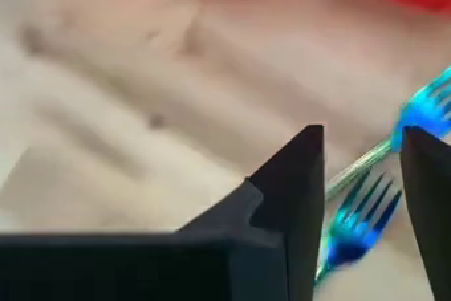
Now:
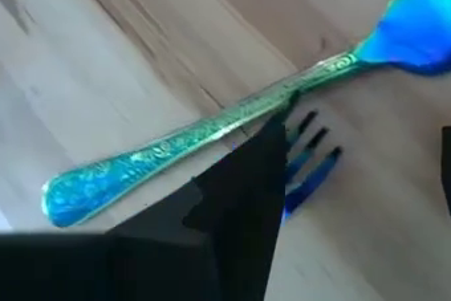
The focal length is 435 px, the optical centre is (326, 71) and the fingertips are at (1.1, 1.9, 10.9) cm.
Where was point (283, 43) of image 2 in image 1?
[342, 145]
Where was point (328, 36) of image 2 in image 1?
[368, 135]
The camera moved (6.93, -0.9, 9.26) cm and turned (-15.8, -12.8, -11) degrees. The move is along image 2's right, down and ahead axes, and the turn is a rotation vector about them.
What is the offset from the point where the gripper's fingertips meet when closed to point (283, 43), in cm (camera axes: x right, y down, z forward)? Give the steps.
Same point in image 1: (342, 145)
Lens distortion: small
With the camera's turn undone = (342, 145) rotated by (15.8, 12.8, 11) degrees = (438, 36)
Parallax in x = 438 - 283 = 155 px
Pixels from centre = 438 - 326 = 112 px
Depth = (focal length * move right - pixels from centre * move ahead) / parallax = (435 * 6.93 - 112 * 9.26) / 155 = (3014.55 - 1037.12) / 155 = 1977.43 / 155 = 12.8 cm
Right of the camera = (x - centre x) * depth / focal length = (283 - 326) * 12.8 / 435 = -1.3 cm
Down from the camera = (y - centre y) * depth / focal length = (43 - 71) * 12.8 / 435 = -0.8 cm
From the fingertips = (right, down, depth) - fingertips = (-1.3, -0.8, 12.8) - (1.1, 1.9, 10.9) = (-2.4, -2.7, 1.9) cm
Is that point where the fingertips would close? no
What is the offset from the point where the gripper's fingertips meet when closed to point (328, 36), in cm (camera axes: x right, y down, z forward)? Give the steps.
Same point in image 1: (368, 135)
Lens distortion: small
With the camera's turn undone = (368, 135) rotated by (15.8, 12.8, 11) degrees = (467, 32)
Parallax in x = 467 - 328 = 139 px
Pixels from centre = 467 - 326 = 141 px
Depth = (focal length * move right - pixels from centre * move ahead) / parallax = (435 * 6.93 - 141 * 9.26) / 139 = (3014.55 - 1305.66) / 139 = 1708.89 / 139 = 12.3 cm
Right of the camera = (x - centre x) * depth / focal length = (328 - 326) * 12.3 / 435 = 0.1 cm
Down from the camera = (y - centre y) * depth / focal length = (36 - 71) * 12.3 / 435 = -1.0 cm
From the fingertips = (right, down, depth) - fingertips = (0.1, -1.0, 12.3) - (1.1, 1.9, 10.9) = (-1.0, -2.9, 1.4) cm
Is that point where the fingertips would close? no
